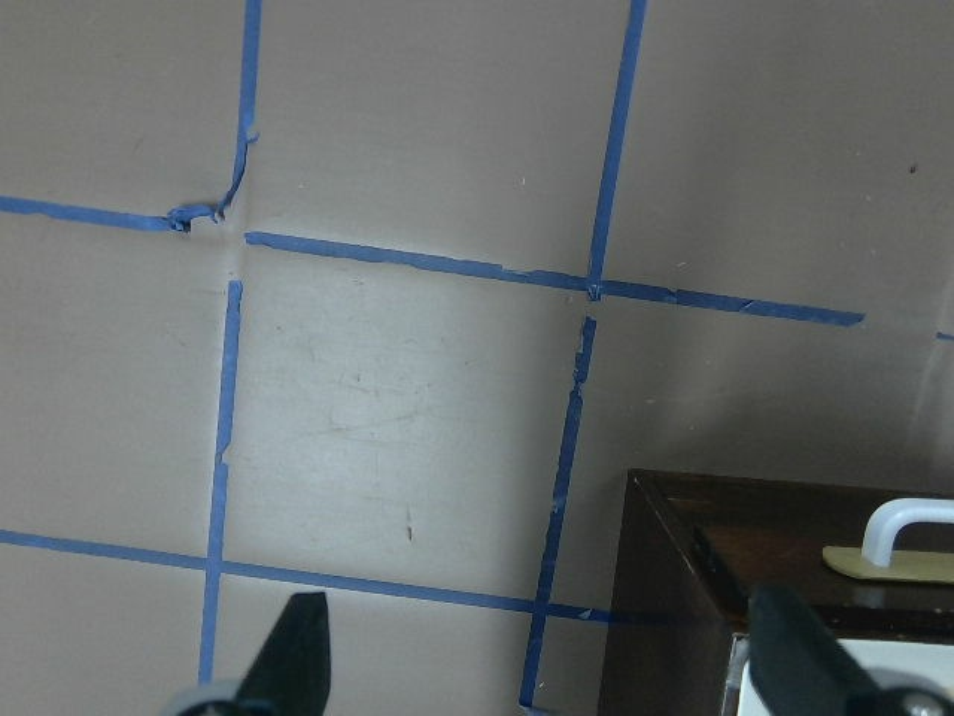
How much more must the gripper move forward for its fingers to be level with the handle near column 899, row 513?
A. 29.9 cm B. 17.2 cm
B
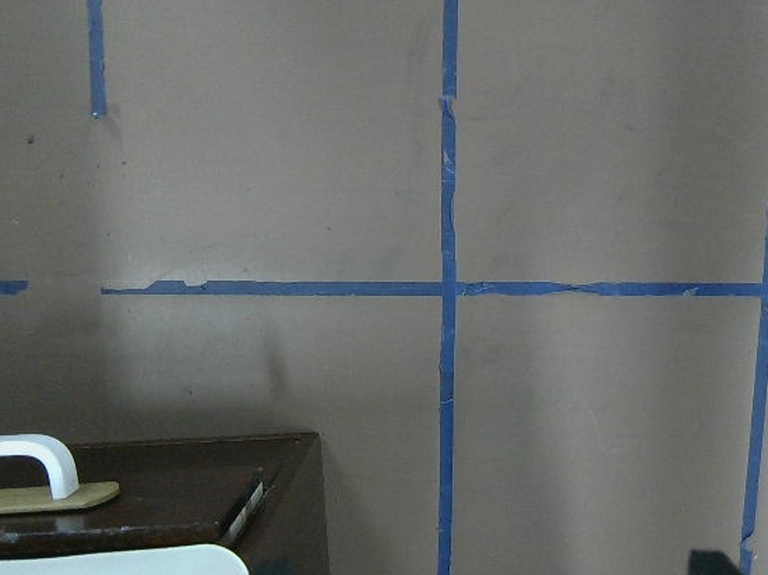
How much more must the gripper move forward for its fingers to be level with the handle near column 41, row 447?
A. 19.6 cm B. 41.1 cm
A
